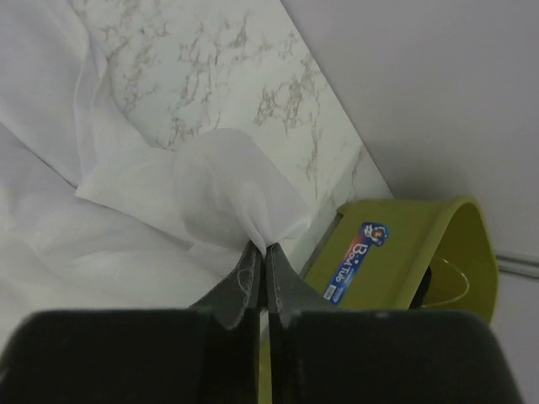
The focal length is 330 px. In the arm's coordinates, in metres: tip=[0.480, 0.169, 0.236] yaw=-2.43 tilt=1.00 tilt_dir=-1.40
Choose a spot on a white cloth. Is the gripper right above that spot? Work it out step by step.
White cloth: at (73, 252)
Where the gripper would land: (126, 214)
Offset right in the image ~ -0.056 m
Offset up in the image ~ -0.016 m
Image right, in the arm's axes = (cos(yaw), sin(yaw)) = (cos(-2.43), sin(-2.43)) = (-0.757, -0.653)
Image up, in the arm's axes = (-sin(yaw), cos(yaw)) = (0.653, -0.757)
Move = offset right * image right + offset up * image up = -0.056 * (-0.757, -0.653) + (-0.016) * (0.653, -0.757) = (0.032, 0.049) m
New position = tip + move = (0.480, 0.169) + (0.032, 0.049) = (0.512, 0.218) m
Distance to move = sqrt(0.032**2 + 0.049**2) = 0.059 m
Lined up (within 0.02 m)? 0.059 >= 0.02, so no
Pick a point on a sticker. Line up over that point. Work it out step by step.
Sticker: at (371, 235)
Where the gripper would land: (126, 214)
Offset right in the image ~ 0.268 m
Offset up in the image ~ -0.038 m
Image right, in the arm's axes = (cos(yaw), sin(yaw)) = (cos(-2.43), sin(-2.43)) = (-0.757, -0.653)
Image up, in the arm's axes = (-sin(yaw), cos(yaw)) = (0.653, -0.757)
Move = offset right * image right + offset up * image up = 0.268 * (-0.757, -0.653) + (-0.038) * (0.653, -0.757) = (-0.228, -0.146) m
New position = tip + move = (0.480, 0.169) + (-0.228, -0.146) = (0.252, 0.023) m
Distance to move = sqrt((-0.228)**2 + (-0.146)**2) = 0.271 m
Lined up to begin with (within 0.02 m)? 0.271 >= 0.02, so no
